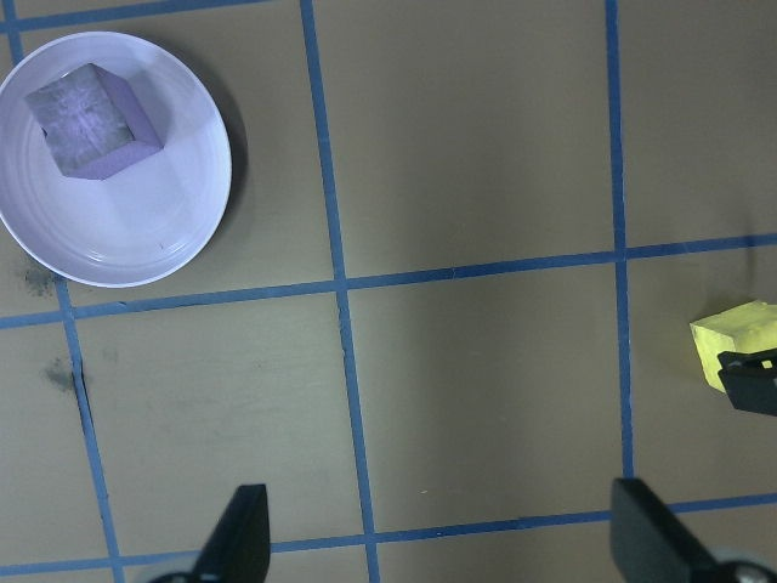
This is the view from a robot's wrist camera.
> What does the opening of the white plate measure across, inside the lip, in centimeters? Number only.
19.3
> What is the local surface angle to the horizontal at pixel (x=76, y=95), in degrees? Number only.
2
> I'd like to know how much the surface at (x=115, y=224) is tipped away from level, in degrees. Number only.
2
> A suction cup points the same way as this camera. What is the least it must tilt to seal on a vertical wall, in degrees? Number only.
81
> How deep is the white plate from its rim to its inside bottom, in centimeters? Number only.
2.0
